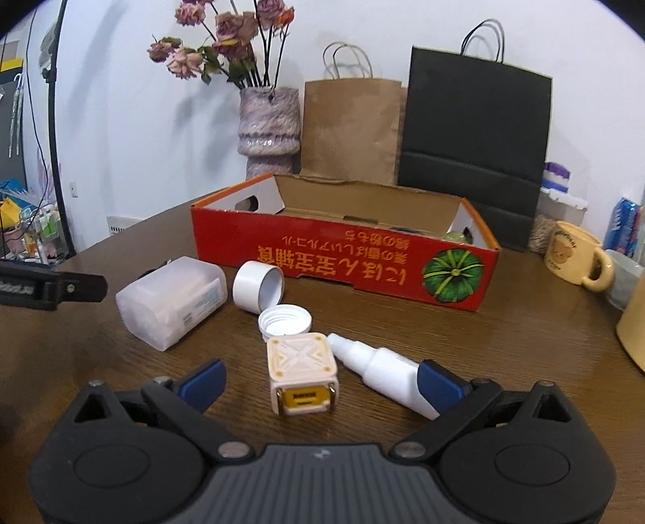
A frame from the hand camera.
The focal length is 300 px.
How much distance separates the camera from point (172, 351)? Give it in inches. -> It's about 8.4 inches away.
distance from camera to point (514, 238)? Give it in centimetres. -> Depth: 44.5 centimetres.
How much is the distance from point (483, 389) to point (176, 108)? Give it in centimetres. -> 96.8 centimetres or so.
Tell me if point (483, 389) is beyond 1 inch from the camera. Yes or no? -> Yes.
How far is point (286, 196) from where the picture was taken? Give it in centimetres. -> About 51.1 centimetres from the camera.
